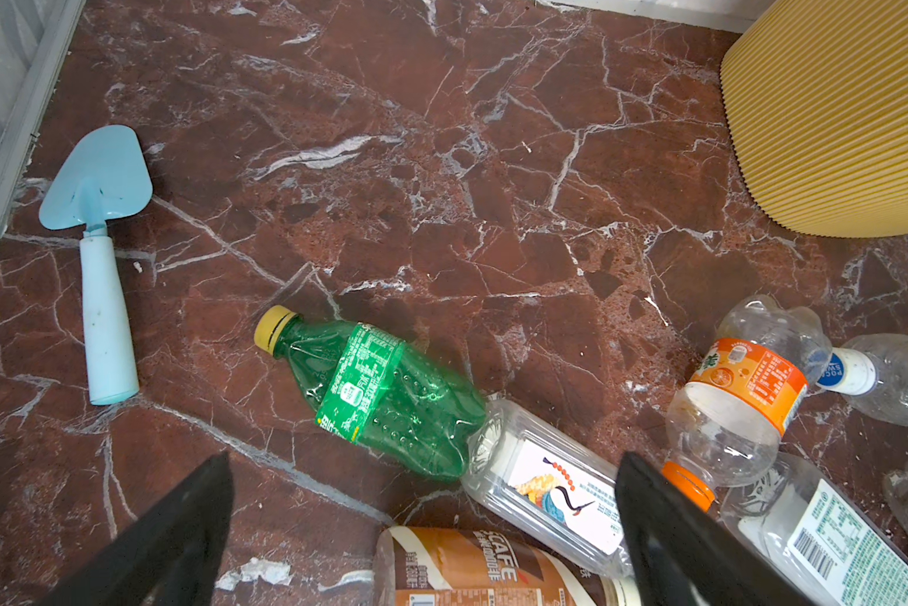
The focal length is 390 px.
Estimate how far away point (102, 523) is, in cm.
25.0
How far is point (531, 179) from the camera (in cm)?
34.3
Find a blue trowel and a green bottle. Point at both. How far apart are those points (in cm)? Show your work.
Blue trowel: at (100, 245), depth ≈ 26.5 cm
Green bottle: at (381, 396), depth ≈ 25.1 cm
Gap across the image ≈ 21.2 cm
Depth gap = 26.5 - 25.1 = 1.4 cm
Total distance = √(gap across the image² + depth gap²) = √(21.2² + 1.4²) = 21.2 cm
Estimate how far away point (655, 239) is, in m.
0.342
